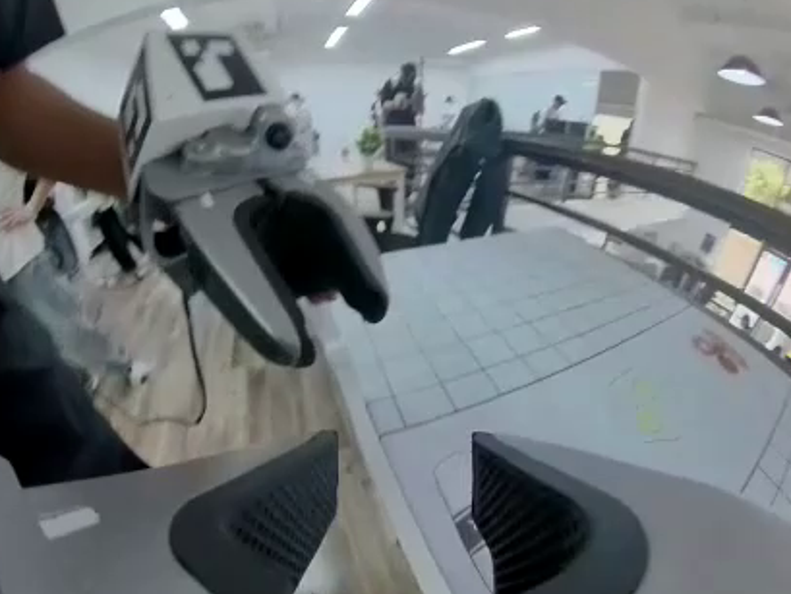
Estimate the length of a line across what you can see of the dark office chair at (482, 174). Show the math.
True size ≈ 30.4 cm
Opposite edges: (431, 168), (510, 178)
Apparent size = √((510 − 431)² + (178 − 168)²) = 80 px
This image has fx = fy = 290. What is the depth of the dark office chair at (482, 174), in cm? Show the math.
Distance from the camera = focal length × true size ÷ apparent size = 290 × 30.4 ÷ 80 = 110.2 cm
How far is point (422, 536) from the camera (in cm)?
22.3
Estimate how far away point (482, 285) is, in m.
0.598
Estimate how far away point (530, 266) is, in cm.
67.0
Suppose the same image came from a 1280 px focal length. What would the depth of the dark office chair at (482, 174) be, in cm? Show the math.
Distance from the camera = focal length × true size ÷ apparent size = 1280 × 30.4 ÷ 80 = 486.4 cm
